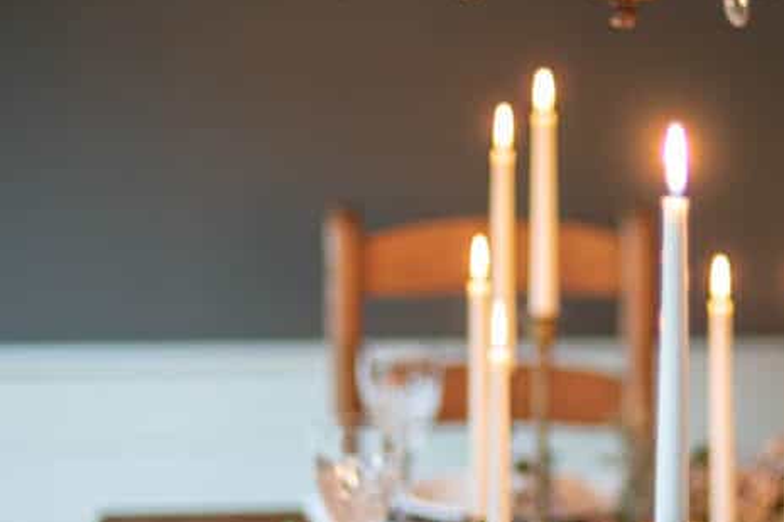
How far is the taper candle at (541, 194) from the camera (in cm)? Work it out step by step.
Edges: (545, 67), (543, 323)
Real size ≈ 26.5 cm
Size in pixels = sqrt((545 - 543)^2 + (323 - 67)^2) = 256 px
Focal length ≈ 2210 px
Depth = focal length * real size / size in pixels = 2210 * 26.5 / 256 = 228.8 cm
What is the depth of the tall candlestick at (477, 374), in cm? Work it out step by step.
Edges: (479, 232), (477, 520)
Real size ≈ 26.6 cm
Size in pixels = sqrt((479 - 477)^2 + (520 - 232)^2) = 288 px
Depth = focal length * real size / size in pixels = 2210 * 26.6 / 288 = 204.1 cm
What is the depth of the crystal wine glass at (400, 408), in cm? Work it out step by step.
Edges: (402, 355), (402, 483)
Real size ≈ 14.2 cm
Size in pixels = 483 - 355 = 128 px
Depth = focal length * real size / size in pixels = 2210 * 14.2 / 128 = 245.2 cm
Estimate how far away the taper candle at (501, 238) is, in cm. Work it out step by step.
Edges: (504, 102), (507, 341)
Real size ≈ 23.8 cm
Size in pixels = sqrt((507 - 504)^2 + (341 - 102)^2) = 239 px
Depth = focal length * real size / size in pixels = 2210 * 23.8 / 239 = 220.1 cm
